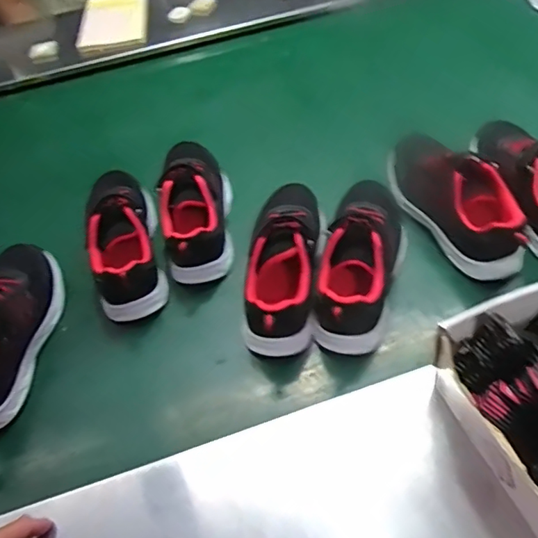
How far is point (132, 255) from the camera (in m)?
0.653
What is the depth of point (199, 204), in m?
0.672
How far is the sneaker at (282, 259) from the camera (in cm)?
63.6
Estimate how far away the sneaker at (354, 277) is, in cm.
62.9
